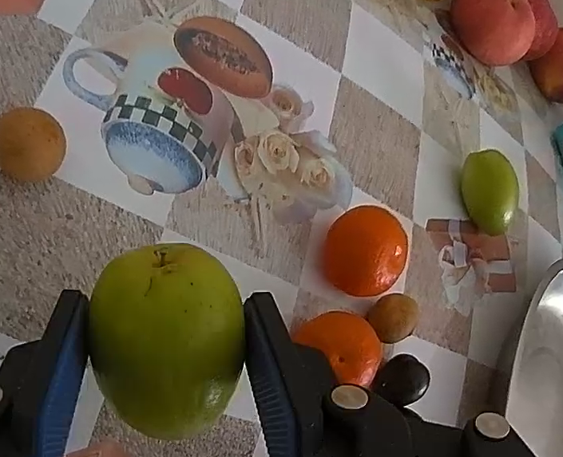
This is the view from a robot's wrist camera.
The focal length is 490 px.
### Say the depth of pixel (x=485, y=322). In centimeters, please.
roughly 29.7 centimeters

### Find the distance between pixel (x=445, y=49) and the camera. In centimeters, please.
roughly 34.8 centimeters

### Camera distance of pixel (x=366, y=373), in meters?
roughly 0.194 meters

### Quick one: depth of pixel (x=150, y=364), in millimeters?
roughly 99 millimeters

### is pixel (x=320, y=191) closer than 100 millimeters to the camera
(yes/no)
no

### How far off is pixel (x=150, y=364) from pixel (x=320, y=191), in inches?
roughly 6.1 inches

